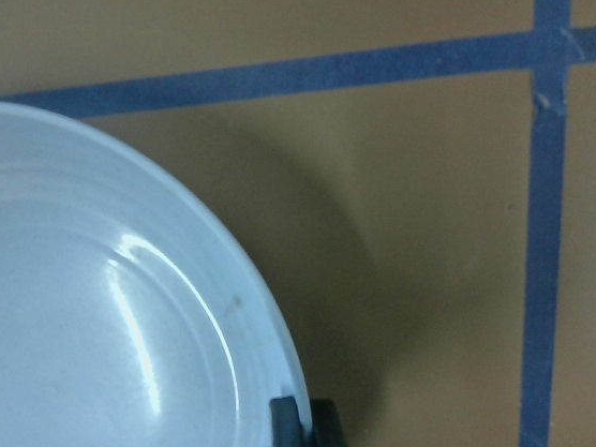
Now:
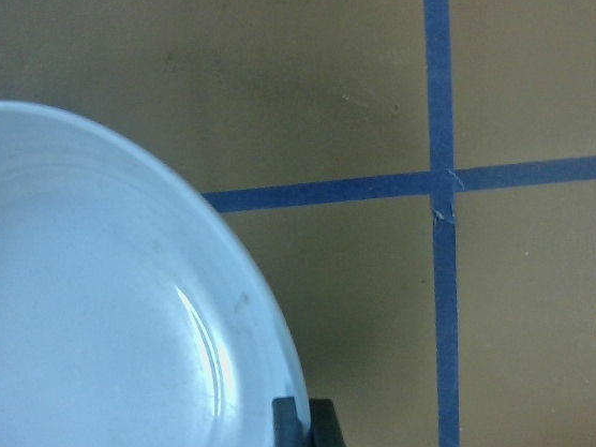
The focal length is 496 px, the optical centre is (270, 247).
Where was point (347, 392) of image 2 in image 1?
[391, 371]
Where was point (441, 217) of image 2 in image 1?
[545, 104]
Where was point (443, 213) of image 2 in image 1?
[549, 99]
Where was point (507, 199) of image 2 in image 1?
out of view
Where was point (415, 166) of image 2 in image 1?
[510, 24]
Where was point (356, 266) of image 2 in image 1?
[412, 183]
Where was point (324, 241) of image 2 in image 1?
[365, 145]
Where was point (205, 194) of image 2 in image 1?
[188, 72]
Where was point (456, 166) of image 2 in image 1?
[573, 23]
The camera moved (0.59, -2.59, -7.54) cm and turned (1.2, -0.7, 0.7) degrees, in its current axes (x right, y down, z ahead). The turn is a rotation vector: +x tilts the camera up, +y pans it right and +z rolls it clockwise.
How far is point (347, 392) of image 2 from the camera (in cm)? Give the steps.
Match in image 1: (391, 371)
Lens distortion: small
Without the rotation = (391, 371) rotated by (-1.2, 0.7, -0.7) degrees = (400, 381)
Parallax in x = 400 - 347 = 53 px
Pixels from centre = 400 - 270 = 130 px
Depth = (focal length · move right - pixels from centre · move ahead) / parallax = (496 · 0.59 - 130 · (-7.54)) / 53 = (292.64 - (-980.2)) / 53 = 1272.84 / 53 = 24.0 cm
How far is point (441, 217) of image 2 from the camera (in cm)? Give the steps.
Match in image 1: (545, 104)
Lens distortion: small
Without the rotation = (545, 104) rotated by (-1.2, 0.7, -0.7) degrees = (550, 111)
Parallax in x = 550 - 441 = 109 px
Pixels from centre = 550 - 270 = 280 px
Depth = (focal length · move right - pixels from centre · move ahead) / parallax = (496 · 0.59 - 280 · (-7.54)) / 109 = (292.64 - (-2111.2)) / 109 = 2403.84 / 109 = 22.1 cm
